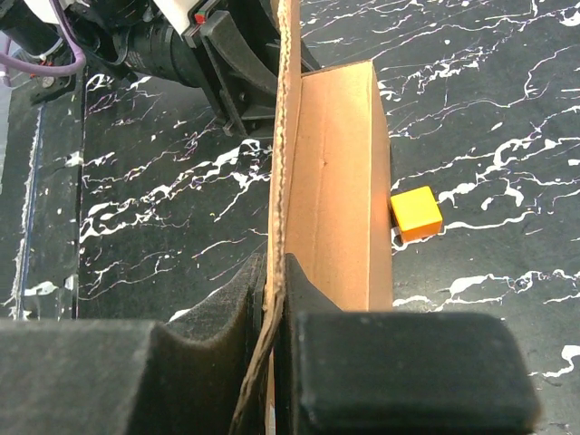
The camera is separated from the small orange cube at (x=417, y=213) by 9.9 inches.
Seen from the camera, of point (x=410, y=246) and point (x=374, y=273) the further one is point (x=410, y=246).
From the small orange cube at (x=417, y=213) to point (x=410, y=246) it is 1.3 inches.
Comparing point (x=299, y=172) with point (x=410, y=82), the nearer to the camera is point (x=299, y=172).
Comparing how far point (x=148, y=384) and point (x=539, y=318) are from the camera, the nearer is point (x=148, y=384).
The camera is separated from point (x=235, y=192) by 13.3 inches.
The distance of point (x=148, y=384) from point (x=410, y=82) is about 13.6 inches.
